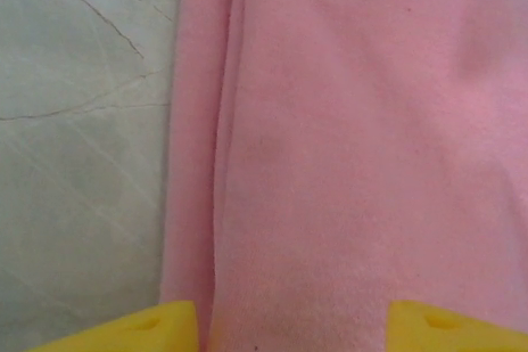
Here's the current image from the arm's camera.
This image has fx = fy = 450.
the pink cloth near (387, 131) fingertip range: 6.4 cm
